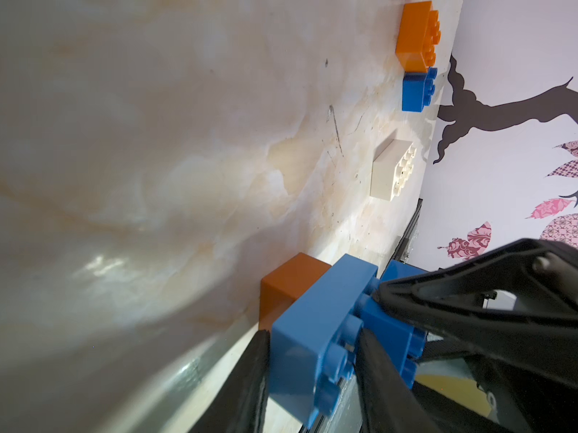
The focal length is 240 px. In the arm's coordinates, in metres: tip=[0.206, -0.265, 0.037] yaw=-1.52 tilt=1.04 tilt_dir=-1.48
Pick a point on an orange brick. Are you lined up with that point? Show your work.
Orange brick: at (292, 278)
Spot straight below the gripper: (272, 323)
Error right in the picture: about 0.010 m
Error up in the picture: about 0.018 m
Picture right, in the arm's axes = (cos(yaw), sin(yaw)) = (cos(-1.52), sin(-1.52)) = (0.051, -0.999)
Picture up, in the arm's axes = (-sin(yaw), cos(yaw)) = (0.999, 0.051)
Move = error right * picture right + error up * picture up = 0.010 * (0.051, -0.999) + 0.018 * (0.999, 0.051) = (0.018, -0.009) m
Target = tip + move = (0.206, -0.265) + (0.018, -0.009) = (0.224, -0.274) m
Distance to move = sqrt(0.018^2 + (-0.009)^2) = 0.02012 m
Lined up (within 0.02 m)? 0.02012 >= 0.02, so no
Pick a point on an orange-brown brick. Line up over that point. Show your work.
Orange-brown brick: at (419, 27)
Spot straight below the gripper: (272, 323)
Error right in the picture: about 0.168 m
Error up in the picture: about 0.123 m
Picture right, in the arm's axes = (cos(yaw), sin(yaw)) = (cos(-1.52), sin(-1.52)) = (0.051, -0.999)
Picture up, in the arm's axes = (-sin(yaw), cos(yaw)) = (0.999, 0.051)
Move = error right * picture right + error up * picture up = 0.168 * (0.051, -0.999) + 0.123 * (0.999, 0.051) = (0.131, -0.162) m
Target = tip + move = (0.206, -0.265) + (0.131, -0.162) = (0.337, -0.427) m
Distance to move = sqrt(0.131^2 + (-0.162)^2) = 0.208 m
Lined up to begin with (within 0.02 m)? 0.208 >= 0.02, so no
